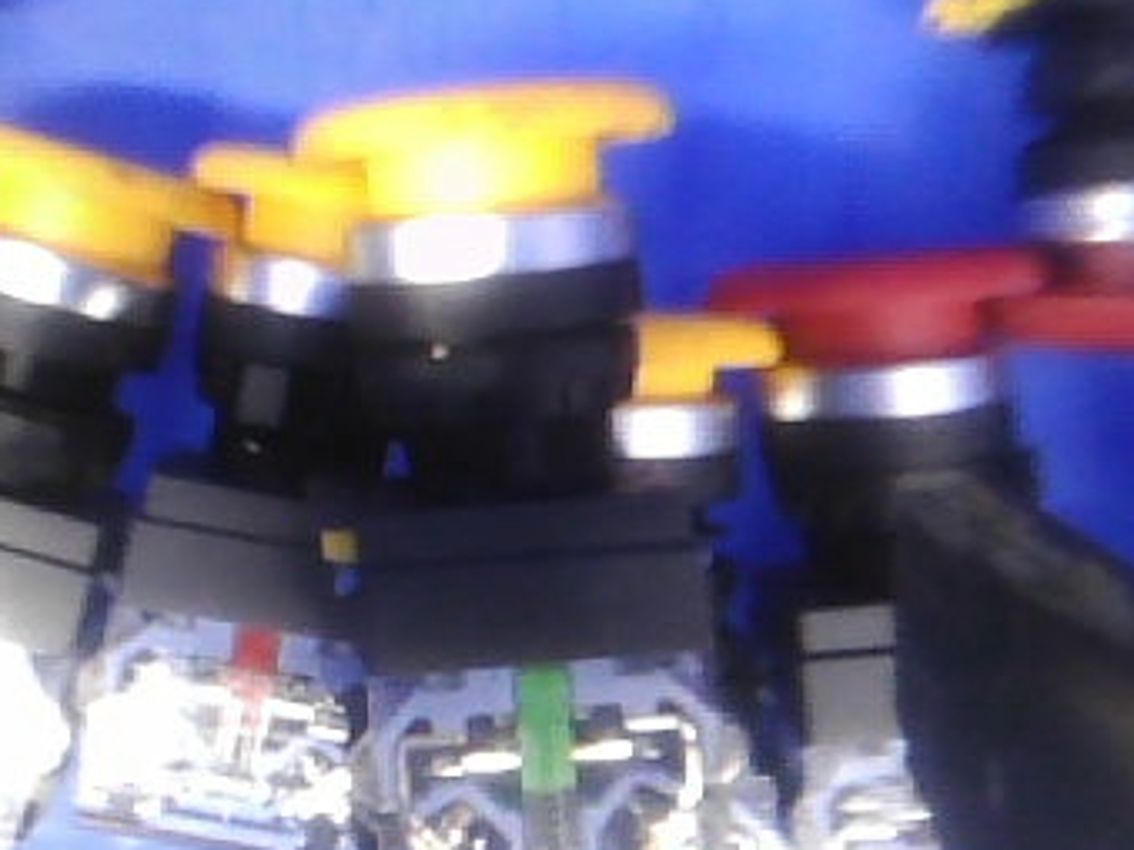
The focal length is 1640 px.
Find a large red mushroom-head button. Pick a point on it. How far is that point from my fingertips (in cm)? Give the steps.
Where the fingertips would meet: pixel (384, 702), depth: about 11.6 cm
Large red mushroom-head button: pixel (861, 309), depth: about 18.2 cm
Ahead = object depth - fingertip depth = 18.2 - 11.6 = 6.6 cm
Right of the fingertips: about 5.2 cm
Down from the fingertips: about -2.5 cm
Straight-line distance = sqrt(ahead^2 + right^2 + down^2) = sqrt(6.6^2 + 5.2^2 + (-2.5)^2) = 8.8 cm
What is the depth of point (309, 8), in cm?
21.4
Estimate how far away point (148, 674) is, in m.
0.181
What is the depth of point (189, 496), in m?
0.182
